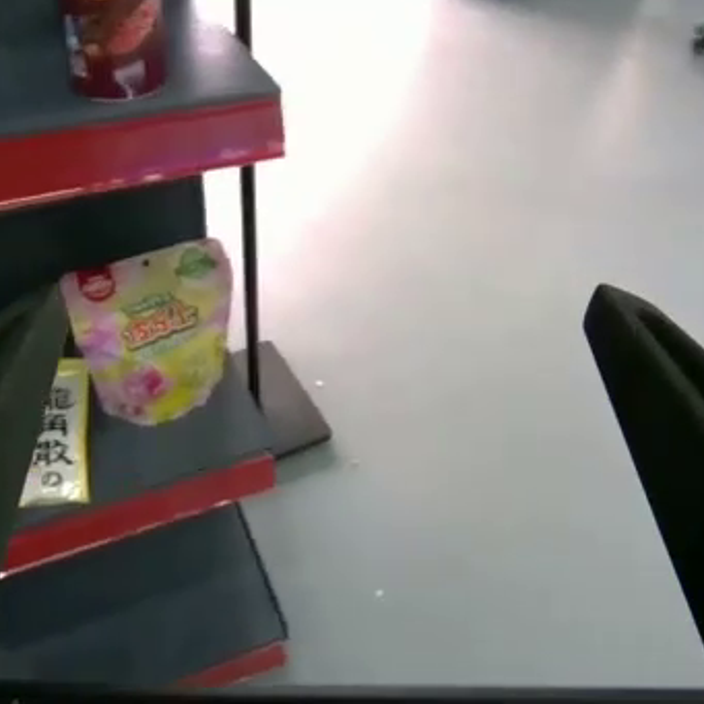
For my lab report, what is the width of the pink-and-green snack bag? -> 15.6 centimeters
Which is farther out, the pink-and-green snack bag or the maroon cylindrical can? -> the pink-and-green snack bag
